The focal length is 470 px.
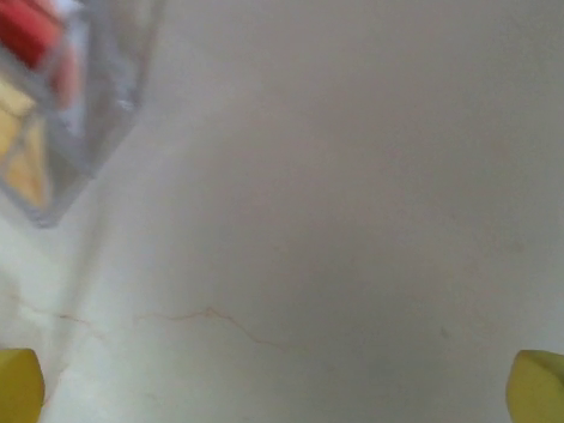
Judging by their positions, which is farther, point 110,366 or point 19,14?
point 110,366

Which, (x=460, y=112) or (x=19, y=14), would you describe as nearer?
(x=19, y=14)

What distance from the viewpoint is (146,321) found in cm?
18.1

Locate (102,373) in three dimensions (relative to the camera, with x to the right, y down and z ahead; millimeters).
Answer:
(-70, 63, 180)

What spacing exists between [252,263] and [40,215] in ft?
0.294

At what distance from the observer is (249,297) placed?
178 millimetres

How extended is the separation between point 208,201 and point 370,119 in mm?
70

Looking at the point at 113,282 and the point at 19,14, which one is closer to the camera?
the point at 19,14

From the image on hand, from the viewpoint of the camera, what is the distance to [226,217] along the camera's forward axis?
0.182 metres

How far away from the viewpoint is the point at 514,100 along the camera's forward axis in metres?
0.176

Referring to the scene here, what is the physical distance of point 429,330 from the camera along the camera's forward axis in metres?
0.171

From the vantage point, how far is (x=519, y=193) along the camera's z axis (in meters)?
0.173

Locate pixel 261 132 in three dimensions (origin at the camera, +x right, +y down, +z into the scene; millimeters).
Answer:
(-8, -31, 184)

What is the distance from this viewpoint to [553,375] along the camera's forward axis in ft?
0.267

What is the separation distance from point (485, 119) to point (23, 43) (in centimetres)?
16.5

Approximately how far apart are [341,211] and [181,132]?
71 millimetres

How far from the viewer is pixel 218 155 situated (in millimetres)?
184

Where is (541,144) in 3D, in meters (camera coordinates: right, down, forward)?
(0.095, -0.025, 0.174)

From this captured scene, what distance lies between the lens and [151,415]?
17.7cm

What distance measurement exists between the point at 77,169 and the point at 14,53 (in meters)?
0.046

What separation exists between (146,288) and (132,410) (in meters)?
0.046
